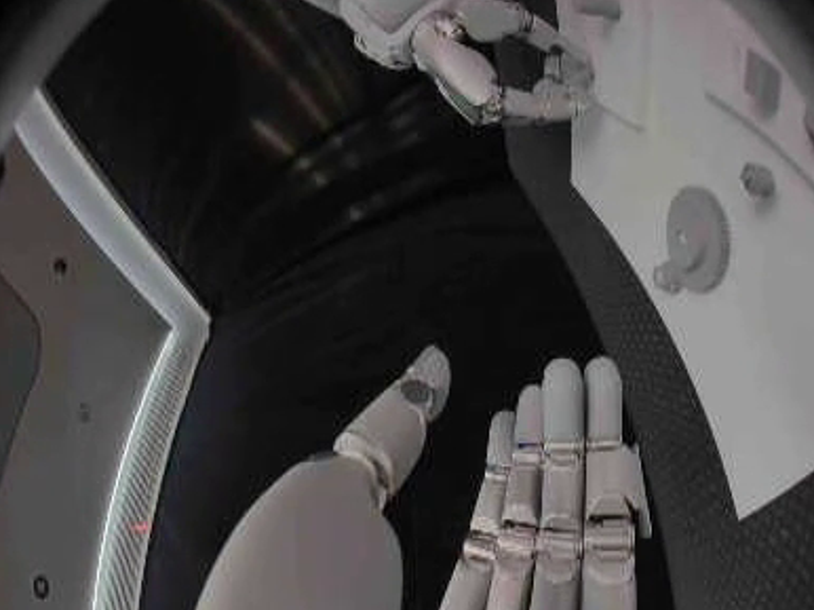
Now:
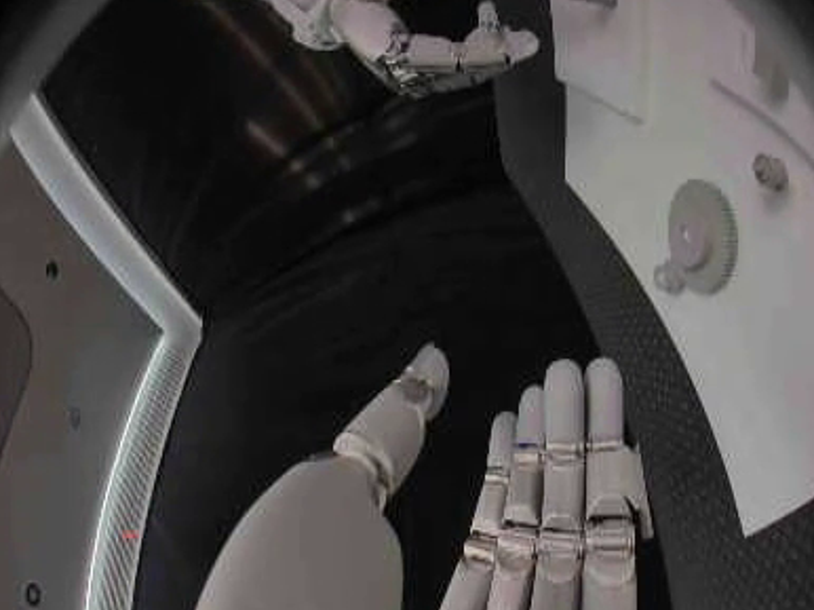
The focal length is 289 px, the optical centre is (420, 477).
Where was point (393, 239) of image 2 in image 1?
[399, 237]
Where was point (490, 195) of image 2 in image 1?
[495, 194]
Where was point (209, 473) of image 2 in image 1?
[216, 468]
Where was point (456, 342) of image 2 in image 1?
[458, 342]
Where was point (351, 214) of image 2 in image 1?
[357, 211]
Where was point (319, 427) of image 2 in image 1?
[320, 426]
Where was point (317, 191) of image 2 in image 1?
[324, 188]
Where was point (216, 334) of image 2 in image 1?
[223, 331]
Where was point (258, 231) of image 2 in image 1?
[264, 228]
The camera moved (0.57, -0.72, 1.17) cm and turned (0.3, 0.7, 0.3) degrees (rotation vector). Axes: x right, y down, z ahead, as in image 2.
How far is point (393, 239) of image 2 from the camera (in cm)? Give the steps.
In image 1: (399, 237)
Lens distortion: too large to triangulate
Depth: about 104.9 cm
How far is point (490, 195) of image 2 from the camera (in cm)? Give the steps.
In image 1: (495, 194)
Lens distortion: too large to triangulate
Depth: about 102.3 cm
